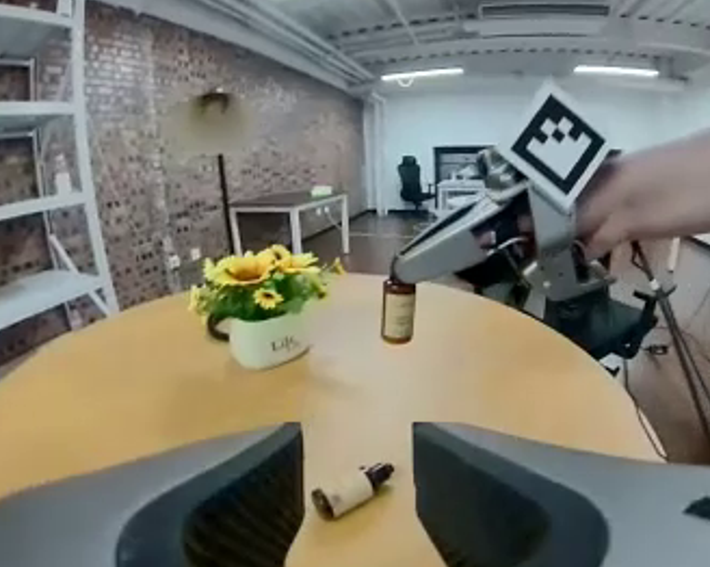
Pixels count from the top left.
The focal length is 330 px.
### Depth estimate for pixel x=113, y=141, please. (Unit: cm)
184.3 centimeters

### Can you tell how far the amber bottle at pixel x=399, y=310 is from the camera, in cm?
26.8 centimeters

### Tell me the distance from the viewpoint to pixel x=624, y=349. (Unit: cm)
102.5 centimeters

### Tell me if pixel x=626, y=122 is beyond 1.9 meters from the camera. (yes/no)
yes

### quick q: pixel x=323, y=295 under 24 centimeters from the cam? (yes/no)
no

